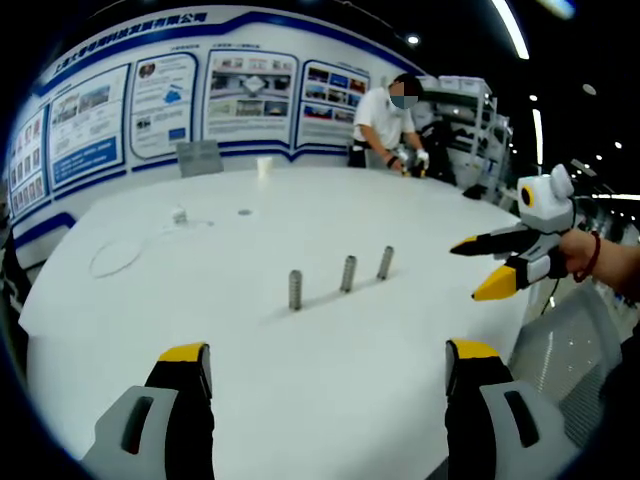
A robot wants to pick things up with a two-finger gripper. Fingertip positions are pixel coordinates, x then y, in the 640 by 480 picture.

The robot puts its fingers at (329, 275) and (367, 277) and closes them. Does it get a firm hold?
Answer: Yes

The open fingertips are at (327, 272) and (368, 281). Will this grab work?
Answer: Yes

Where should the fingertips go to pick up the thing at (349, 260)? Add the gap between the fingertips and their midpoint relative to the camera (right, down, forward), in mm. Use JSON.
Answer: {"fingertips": [[329, 272], [367, 280]], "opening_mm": 56, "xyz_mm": [33, 44, 293]}

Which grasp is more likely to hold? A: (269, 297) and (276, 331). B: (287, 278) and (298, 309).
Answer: B

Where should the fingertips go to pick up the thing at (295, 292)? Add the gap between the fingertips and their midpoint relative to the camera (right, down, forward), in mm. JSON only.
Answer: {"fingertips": [[281, 287], [311, 297]], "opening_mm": 41, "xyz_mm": [-35, 58, 254]}

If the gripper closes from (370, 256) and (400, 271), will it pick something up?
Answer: Yes

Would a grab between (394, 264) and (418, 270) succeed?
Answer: No

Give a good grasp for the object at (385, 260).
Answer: [[371, 264], [398, 263]]

